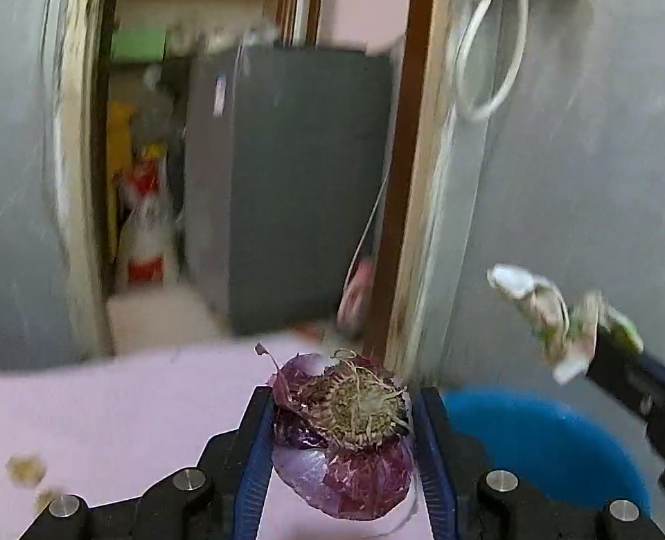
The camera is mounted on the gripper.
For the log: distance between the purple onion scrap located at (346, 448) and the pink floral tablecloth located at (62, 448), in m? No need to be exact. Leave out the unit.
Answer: 0.20
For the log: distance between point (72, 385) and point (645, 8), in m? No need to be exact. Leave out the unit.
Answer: 0.94
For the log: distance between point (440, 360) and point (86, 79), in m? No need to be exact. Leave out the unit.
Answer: 1.04
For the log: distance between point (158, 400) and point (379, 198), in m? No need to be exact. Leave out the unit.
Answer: 1.08
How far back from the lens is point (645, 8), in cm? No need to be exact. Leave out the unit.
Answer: 48
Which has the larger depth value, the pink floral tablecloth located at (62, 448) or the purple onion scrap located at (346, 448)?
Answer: pink floral tablecloth
